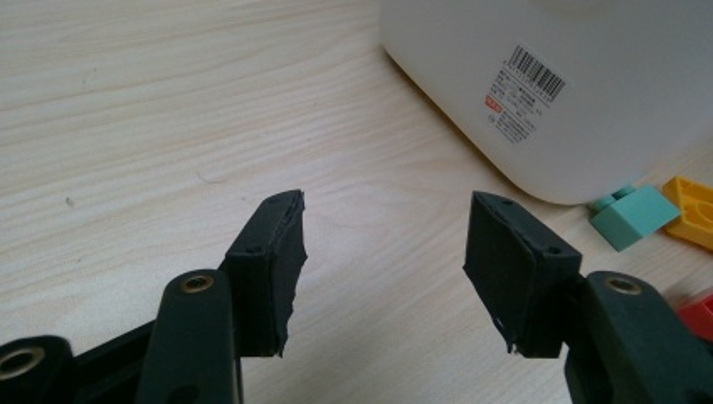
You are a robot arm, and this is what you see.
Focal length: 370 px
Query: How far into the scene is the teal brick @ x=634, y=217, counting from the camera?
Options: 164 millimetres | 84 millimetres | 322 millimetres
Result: 164 millimetres
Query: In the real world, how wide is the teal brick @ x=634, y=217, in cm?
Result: 1.9 centimetres.
